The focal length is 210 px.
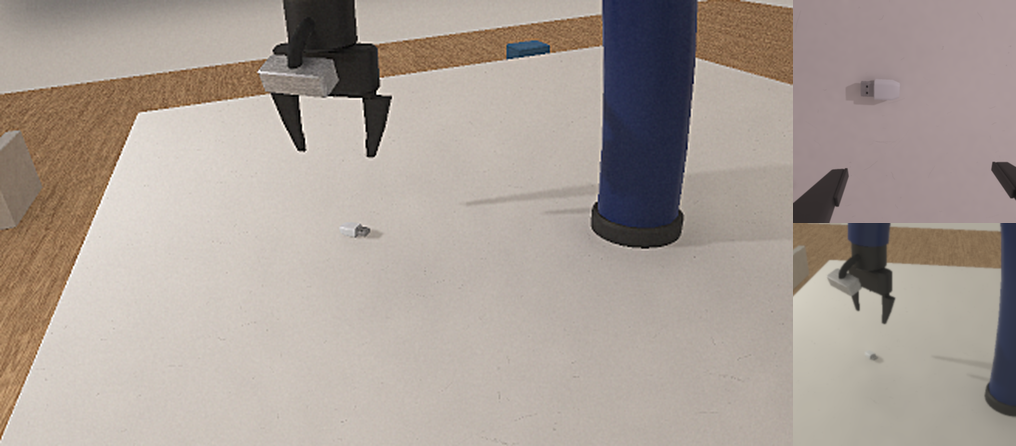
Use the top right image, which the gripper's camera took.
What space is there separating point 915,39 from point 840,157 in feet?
0.43

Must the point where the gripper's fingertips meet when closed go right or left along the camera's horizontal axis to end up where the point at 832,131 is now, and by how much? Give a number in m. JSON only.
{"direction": "left", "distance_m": 0.076}

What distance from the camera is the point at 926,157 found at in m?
0.21

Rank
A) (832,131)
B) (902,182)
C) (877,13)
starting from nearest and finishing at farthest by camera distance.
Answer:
(877,13)
(832,131)
(902,182)

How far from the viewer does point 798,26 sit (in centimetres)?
15.9

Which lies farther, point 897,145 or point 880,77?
point 897,145

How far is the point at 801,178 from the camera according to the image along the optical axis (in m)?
0.21

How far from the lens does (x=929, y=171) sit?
0.21 metres

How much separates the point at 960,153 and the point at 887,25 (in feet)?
0.45

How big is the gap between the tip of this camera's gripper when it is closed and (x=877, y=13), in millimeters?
121

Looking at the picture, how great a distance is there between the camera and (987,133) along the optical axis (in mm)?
201

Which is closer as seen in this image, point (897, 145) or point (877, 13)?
point (877, 13)

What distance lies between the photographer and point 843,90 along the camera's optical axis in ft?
0.59

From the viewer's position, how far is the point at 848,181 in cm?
21.2

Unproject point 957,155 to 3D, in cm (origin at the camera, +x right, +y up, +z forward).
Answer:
(5.4, -4.4, 20.8)

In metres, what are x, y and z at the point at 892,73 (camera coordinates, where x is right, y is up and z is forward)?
(-0.010, 0.032, 0.176)

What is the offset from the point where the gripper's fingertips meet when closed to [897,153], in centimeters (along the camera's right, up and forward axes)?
(-1.5, -1.1, 9.4)

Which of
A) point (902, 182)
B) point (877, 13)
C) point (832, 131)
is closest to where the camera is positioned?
point (877, 13)

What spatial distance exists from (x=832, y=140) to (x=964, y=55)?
0.466 feet

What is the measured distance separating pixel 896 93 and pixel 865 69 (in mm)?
34

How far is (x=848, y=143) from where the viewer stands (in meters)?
0.20

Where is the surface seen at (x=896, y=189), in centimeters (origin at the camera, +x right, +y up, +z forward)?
(-0.9, -8.3, 21.9)

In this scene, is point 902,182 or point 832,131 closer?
point 832,131

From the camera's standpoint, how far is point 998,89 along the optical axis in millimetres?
186

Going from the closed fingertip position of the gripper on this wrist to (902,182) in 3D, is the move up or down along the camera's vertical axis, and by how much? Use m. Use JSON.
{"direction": "down", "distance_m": 0.044}

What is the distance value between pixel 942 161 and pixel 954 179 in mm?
27
